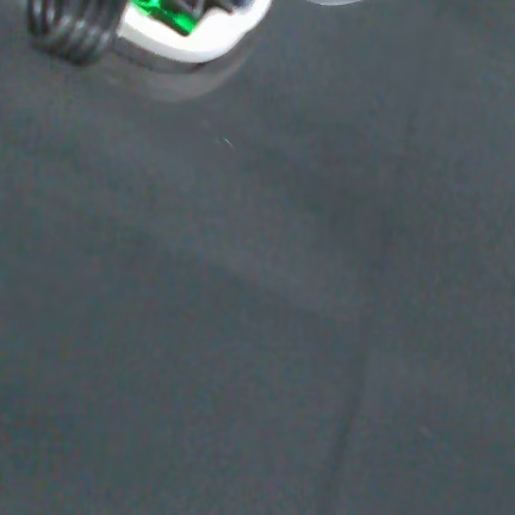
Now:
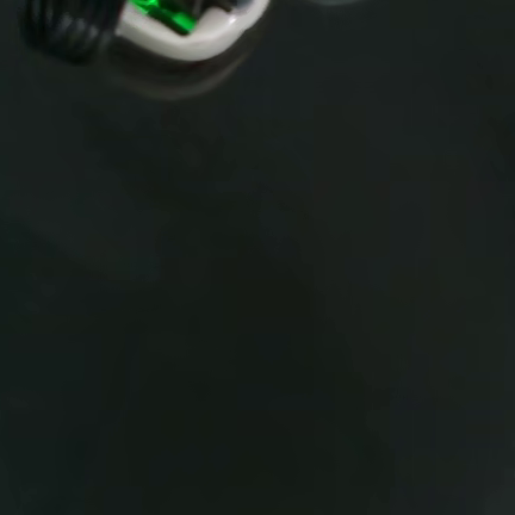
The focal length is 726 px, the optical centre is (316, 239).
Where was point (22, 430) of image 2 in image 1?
[261, 479]
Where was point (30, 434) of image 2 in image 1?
[270, 482]
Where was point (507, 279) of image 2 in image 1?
out of view
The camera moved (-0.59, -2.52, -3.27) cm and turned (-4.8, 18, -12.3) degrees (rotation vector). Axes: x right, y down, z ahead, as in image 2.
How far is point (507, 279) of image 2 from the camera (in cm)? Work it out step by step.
Same point in image 1: out of view, so can't triangulate
Depth: about 72.8 cm
